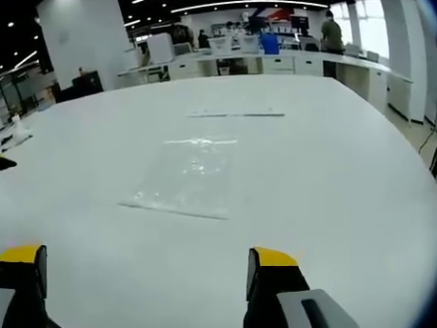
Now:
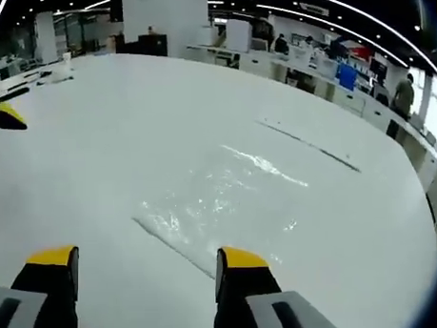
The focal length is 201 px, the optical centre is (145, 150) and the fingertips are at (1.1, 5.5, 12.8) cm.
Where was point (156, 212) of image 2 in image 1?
[135, 193]
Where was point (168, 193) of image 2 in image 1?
[137, 180]
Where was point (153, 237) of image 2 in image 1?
[139, 208]
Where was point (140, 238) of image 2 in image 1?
[130, 211]
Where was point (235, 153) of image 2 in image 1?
[176, 143]
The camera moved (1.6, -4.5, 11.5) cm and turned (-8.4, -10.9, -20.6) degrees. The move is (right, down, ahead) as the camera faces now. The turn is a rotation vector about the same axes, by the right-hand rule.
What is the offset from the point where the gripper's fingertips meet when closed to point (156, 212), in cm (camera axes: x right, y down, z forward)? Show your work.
Same point in image 1: (135, 193)
Lens distortion: small
Without the rotation = (135, 193) rotated by (8.4, 10.9, 20.6) degrees = (163, 164)
Disparity in y = 164 - 212 = -48 px
Pixels from centre = 164 - 150 = 14 px
Depth = (focal length * move down - pixels from centre * move ahead) / disparity = (201 * (-4.5) - 14 * 11.5) / (-48) = (-904.5 - 161) / (-48) = -1065.5 / (-48) = 22.2 cm
Right of the camera ≈ 1.3 cm
Down from the camera ≈ 7.1 cm
Offset = (right, down, depth) - fingertips = (1.3, 7.1, 22.2) - (1.1, 5.5, 12.8) = (0.2, 1.6, 9.4) cm
Between the fingers? no
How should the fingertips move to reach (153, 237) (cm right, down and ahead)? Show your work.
Same point in image 1: (139, 208)
Lens distortion: too large to triangulate
Depth ≈ 19.6 cm
Right of the camera ≈ 0.9 cm
Down from the camera ≈ 9.1 cm
Offset = (right, down, depth) - fingertips = (0.9, 9.1, 19.6) - (1.1, 5.5, 12.8) = (-0.2, 3.6, 6.8) cm
Between the fingers? no
